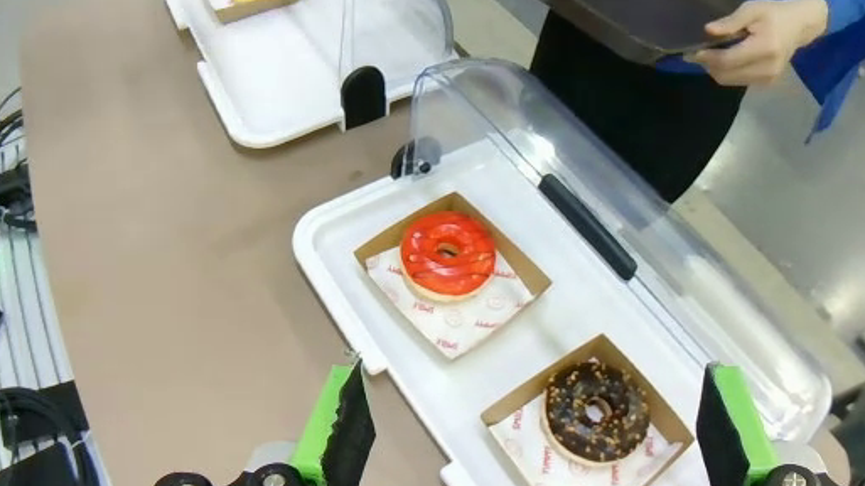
Packing a shelf left to right in the order shown in the photo, does the red donut at [447, 248] go in after or before the dark chocolate donut at [590, 387]?
Answer:
before
If x runs from the photo's left edge rightward, is the dark chocolate donut at [590, 387]'s x minus the red donut at [447, 248]'s x negative?
Answer:
no
